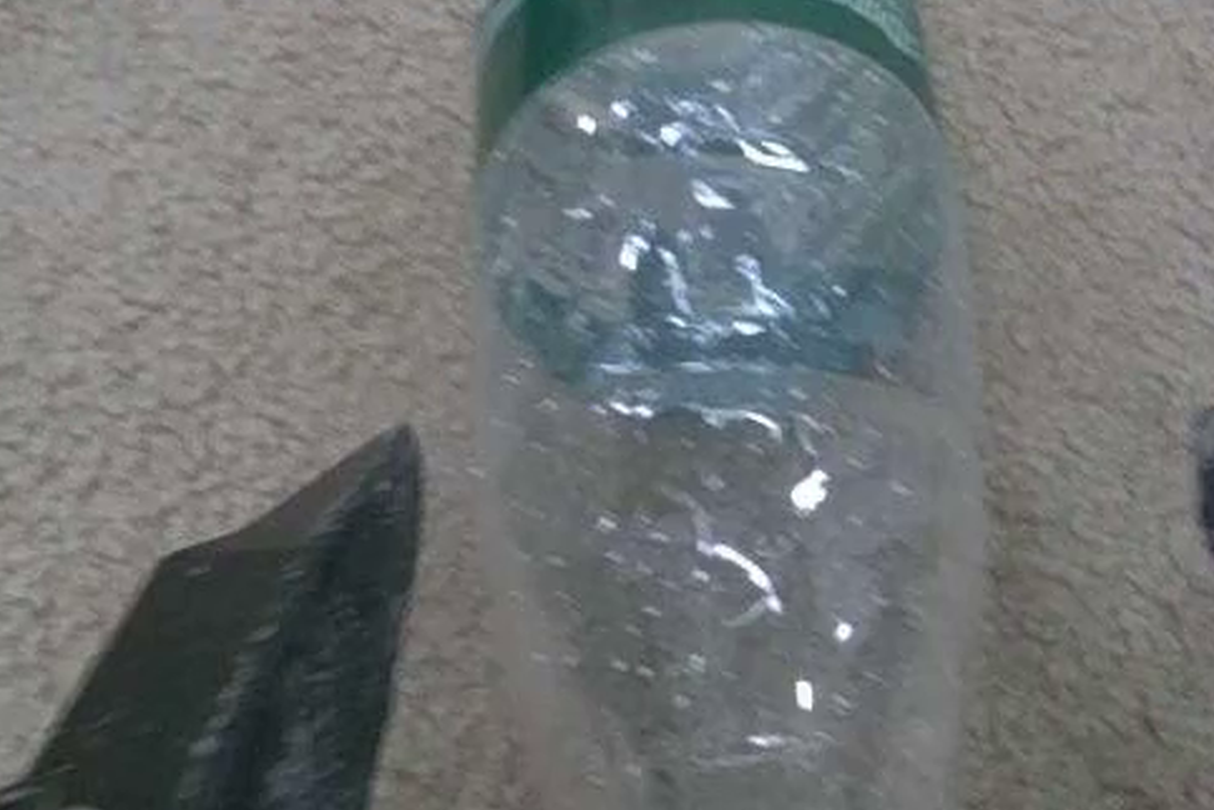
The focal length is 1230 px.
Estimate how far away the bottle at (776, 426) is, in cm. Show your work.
True size ≈ 5.1 cm
Opposite edges: (483, 447), (974, 412)
Apparent size = √((974 - 483)² + (447 - 412)²) = 492 px
Depth = focal length × true size / apparent size = 1230 × 5.1 / 492 = 12.8 cm
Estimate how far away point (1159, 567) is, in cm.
16.9
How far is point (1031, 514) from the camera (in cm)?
17.1
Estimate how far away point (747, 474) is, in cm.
11.5
